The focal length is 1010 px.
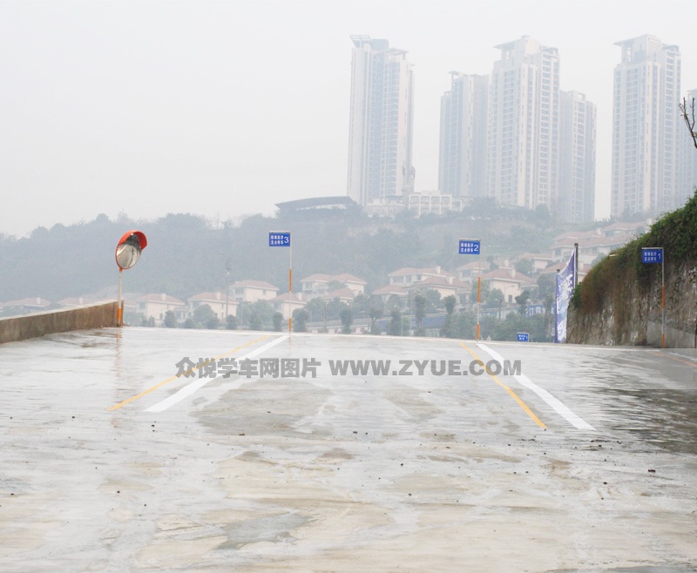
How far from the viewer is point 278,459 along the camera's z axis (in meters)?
8.21

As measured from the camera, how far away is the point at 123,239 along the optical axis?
27.8 meters

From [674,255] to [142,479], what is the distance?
26.8 m

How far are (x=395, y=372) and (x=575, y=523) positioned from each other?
984 centimetres

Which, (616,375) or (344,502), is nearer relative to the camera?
(344,502)

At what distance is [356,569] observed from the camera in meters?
5.05

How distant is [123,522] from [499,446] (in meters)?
4.26

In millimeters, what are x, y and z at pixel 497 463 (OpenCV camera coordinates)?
(1221, 1458, 8305)

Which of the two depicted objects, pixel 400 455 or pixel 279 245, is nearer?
pixel 400 455

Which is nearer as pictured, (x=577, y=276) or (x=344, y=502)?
(x=344, y=502)

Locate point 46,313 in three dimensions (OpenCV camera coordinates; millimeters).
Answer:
(-6594, 599, 22062)

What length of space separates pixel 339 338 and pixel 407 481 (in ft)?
55.3

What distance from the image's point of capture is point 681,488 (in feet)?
24.5

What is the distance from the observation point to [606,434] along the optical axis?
33.2ft

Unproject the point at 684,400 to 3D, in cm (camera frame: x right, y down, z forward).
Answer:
(448, 152, 1346)

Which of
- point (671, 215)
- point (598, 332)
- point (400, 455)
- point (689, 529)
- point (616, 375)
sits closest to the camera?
point (689, 529)

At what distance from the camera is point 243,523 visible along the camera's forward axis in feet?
19.7

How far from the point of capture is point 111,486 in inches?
273

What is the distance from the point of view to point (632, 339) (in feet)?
116

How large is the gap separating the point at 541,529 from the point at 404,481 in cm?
163

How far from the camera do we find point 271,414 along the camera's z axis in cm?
1086

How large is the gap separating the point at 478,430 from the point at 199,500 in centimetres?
426

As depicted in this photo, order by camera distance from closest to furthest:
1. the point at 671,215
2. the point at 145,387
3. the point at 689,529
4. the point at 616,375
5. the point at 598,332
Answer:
the point at 689,529
the point at 145,387
the point at 616,375
the point at 671,215
the point at 598,332
